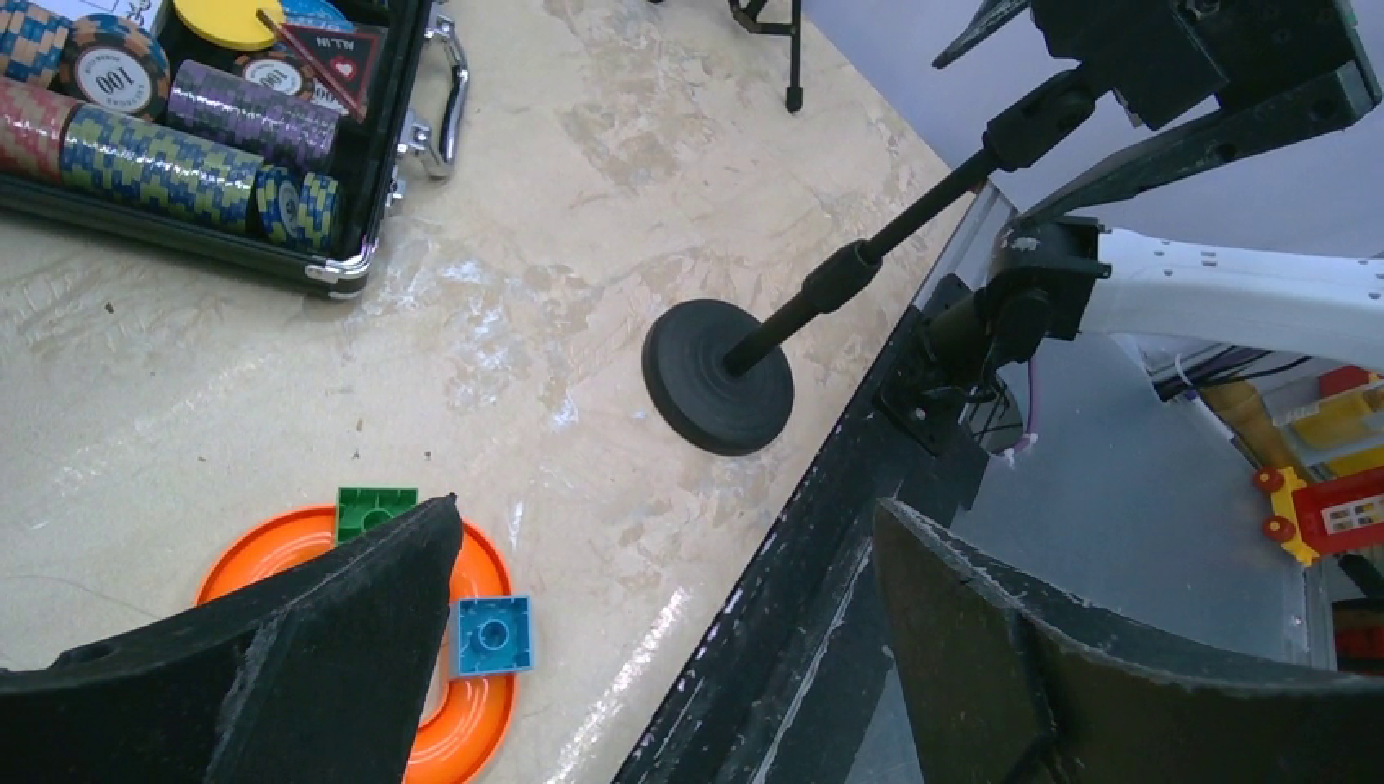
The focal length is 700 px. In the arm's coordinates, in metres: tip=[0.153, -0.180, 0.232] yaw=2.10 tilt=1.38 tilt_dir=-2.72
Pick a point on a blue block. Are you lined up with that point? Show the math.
Blue block: at (490, 636)
Going straight down, the gripper lands at: (465, 651)
Error right in the image ≈ 0.010 m
Error up in the image ≈ 0.008 m
Image right, in the arm's axes = (cos(yaw), sin(yaw)) = (cos(2.10), sin(2.10)) = (-0.505, 0.863)
Image up, in the arm's axes = (-sin(yaw), cos(yaw)) = (-0.863, -0.505)
Move = error right × image right + error up × image up = 0.010 × (-0.505, 0.863) + 0.008 × (-0.863, -0.505) = (-0.012, 0.005) m
Target = tip + move = (0.153, -0.180) + (-0.012, 0.005) = (0.141, -0.175) m
Length of the move = √((-0.012)² + 0.005²) = 0.013 m
Lined up (within 0.02 m)? 0.013 < 0.02, so yes
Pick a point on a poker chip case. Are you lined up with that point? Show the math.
Poker chip case: at (196, 147)
Going straight down, the gripper lands at: (465, 651)
Error right in the image ≈ -0.154 m
Error up in the image ≈ 0.198 m
Image right, in the arm's axes = (cos(yaw), sin(yaw)) = (cos(2.10), sin(2.10)) = (-0.505, 0.863)
Image up, in the arm's axes = (-sin(yaw), cos(yaw)) = (-0.863, -0.505)
Move = error right × image right + error up × image up = -0.154 × (-0.505, 0.863) + 0.198 × (-0.863, -0.505) = (-0.093, -0.233) m
Target = tip + move = (0.153, -0.180) + (-0.093, -0.233) = (0.060, -0.413) m
Length of the move = √((-0.093)² + (-0.233)²) = 0.251 m
Lined up (within 0.02 m)? 0.251 ≥ 0.02, so no
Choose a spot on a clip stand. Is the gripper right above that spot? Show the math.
Clip stand: at (718, 376)
Going straight down, the gripper lands at: (465, 651)
Error right in the image ≈ 0.135 m
Error up in the image ≈ 0.181 m
Image right, in the arm's axes = (cos(yaw), sin(yaw)) = (cos(2.10), sin(2.10)) = (-0.505, 0.863)
Image up, in the arm's axes = (-sin(yaw), cos(yaw)) = (-0.863, -0.505)
Move = error right × image right + error up × image up = 0.135 × (-0.505, 0.863) + 0.181 × (-0.863, -0.505) = (-0.224, 0.025) m
Target = tip + move = (0.153, -0.180) + (-0.224, 0.025) = (-0.071, -0.155) m
Length of the move = √((-0.224)² + 0.025²) = 0.225 m
Lined up (within 0.02 m)? 0.225 ≥ 0.02, so no
